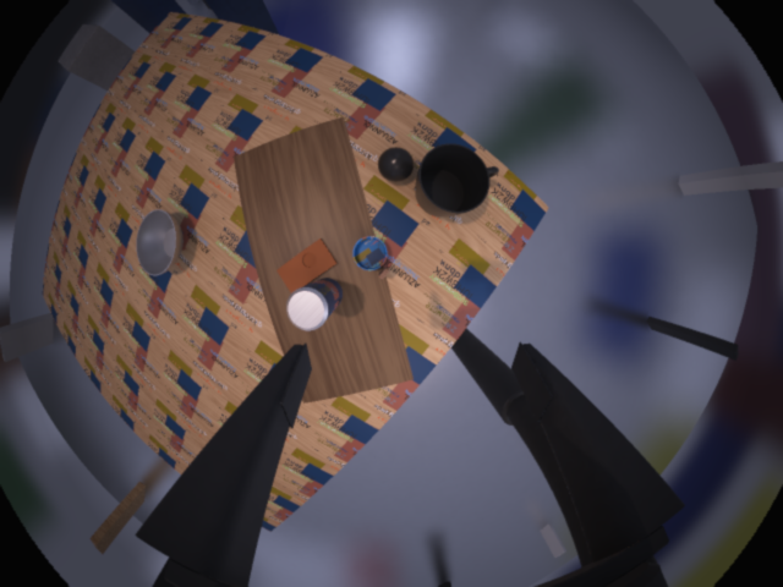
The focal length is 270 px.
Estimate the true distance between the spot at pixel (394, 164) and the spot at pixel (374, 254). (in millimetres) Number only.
145
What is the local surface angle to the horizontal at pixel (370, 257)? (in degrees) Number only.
0
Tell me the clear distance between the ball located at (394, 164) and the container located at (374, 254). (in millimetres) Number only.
92
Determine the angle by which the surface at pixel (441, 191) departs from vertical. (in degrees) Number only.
90
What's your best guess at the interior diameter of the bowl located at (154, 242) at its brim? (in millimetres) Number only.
118
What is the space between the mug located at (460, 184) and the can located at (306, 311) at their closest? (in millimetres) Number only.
175
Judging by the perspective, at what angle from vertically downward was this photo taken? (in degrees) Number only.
9
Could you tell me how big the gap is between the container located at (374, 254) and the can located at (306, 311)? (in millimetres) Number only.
45
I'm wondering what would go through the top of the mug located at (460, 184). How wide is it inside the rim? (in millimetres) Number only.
93
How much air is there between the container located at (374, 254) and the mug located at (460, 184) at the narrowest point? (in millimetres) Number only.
82
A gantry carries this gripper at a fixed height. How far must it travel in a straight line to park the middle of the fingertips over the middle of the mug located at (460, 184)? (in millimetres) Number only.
165
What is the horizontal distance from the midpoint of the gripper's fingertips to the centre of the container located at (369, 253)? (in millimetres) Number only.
50
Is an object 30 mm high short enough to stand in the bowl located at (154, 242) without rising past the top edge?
Yes
